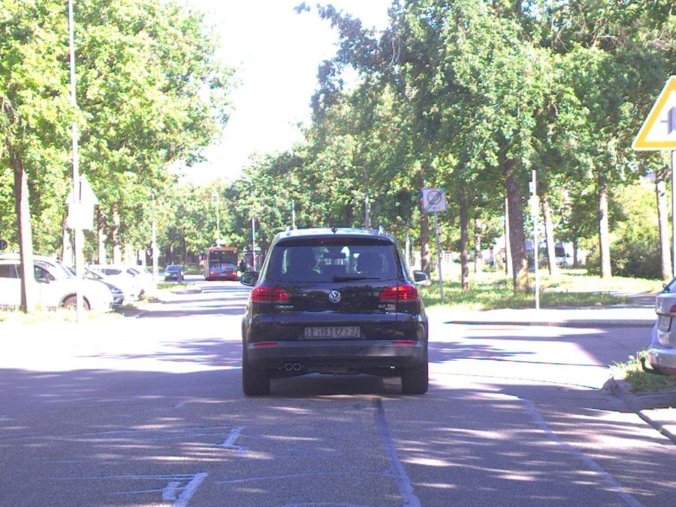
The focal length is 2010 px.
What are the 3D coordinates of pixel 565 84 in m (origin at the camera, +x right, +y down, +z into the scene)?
(5.17, -3.80, 45.62)

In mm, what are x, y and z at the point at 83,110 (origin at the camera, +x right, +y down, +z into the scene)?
(-5805, -3236, 46237)

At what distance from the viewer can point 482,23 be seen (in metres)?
46.6

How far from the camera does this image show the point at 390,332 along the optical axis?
18836mm

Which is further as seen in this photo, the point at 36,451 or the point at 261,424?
the point at 261,424

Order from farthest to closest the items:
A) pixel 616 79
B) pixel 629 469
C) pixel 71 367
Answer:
pixel 616 79
pixel 71 367
pixel 629 469

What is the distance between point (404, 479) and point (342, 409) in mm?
5142

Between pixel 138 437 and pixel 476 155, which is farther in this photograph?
pixel 476 155

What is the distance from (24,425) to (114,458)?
390cm

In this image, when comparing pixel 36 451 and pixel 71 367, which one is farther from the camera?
pixel 71 367

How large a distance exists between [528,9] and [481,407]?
30810mm

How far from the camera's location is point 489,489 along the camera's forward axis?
12546mm

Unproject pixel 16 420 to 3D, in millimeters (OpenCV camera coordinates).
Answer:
(-3034, 1567, 19128)

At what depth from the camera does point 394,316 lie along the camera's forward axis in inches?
745

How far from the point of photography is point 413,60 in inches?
1958

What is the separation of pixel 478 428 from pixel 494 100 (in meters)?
31.6

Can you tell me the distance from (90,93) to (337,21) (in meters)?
7.09

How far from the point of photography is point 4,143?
49372 millimetres

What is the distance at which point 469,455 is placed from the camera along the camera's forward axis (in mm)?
14520

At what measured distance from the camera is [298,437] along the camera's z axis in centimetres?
1582

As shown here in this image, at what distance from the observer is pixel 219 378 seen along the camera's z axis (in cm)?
2307

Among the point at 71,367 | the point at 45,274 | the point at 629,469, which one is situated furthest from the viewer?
the point at 45,274

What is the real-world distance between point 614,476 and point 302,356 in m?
6.03
